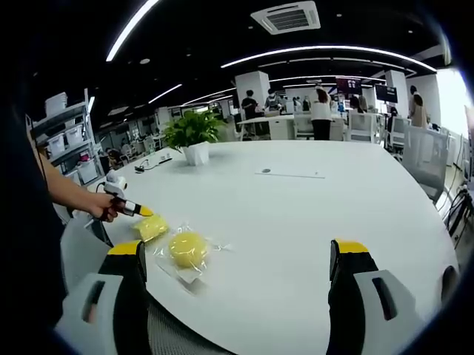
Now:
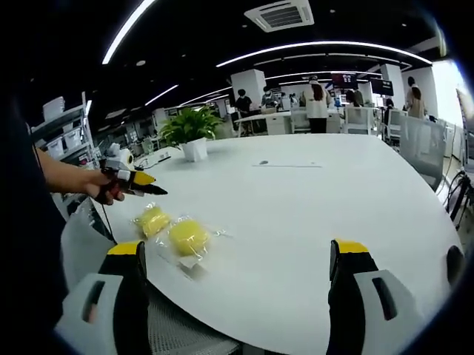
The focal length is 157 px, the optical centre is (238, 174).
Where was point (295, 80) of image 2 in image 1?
[300, 84]
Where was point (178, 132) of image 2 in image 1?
[179, 134]
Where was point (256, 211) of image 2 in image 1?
[258, 225]
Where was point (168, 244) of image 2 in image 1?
[168, 255]
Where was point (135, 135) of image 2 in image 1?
[138, 133]
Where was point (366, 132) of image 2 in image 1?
[369, 139]
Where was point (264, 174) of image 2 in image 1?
[266, 182]
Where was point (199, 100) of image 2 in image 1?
[203, 100]
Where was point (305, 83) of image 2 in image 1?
[309, 86]
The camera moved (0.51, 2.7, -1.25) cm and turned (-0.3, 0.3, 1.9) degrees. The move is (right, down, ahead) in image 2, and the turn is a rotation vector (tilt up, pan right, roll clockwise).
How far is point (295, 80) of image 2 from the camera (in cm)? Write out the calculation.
In image 1: (300, 84)
Lens distortion: too large to triangulate
Estimated depth ≈ 580.8 cm
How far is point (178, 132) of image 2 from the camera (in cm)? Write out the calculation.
In image 1: (179, 134)
Lens distortion: too large to triangulate
Estimated depth ≈ 81.6 cm
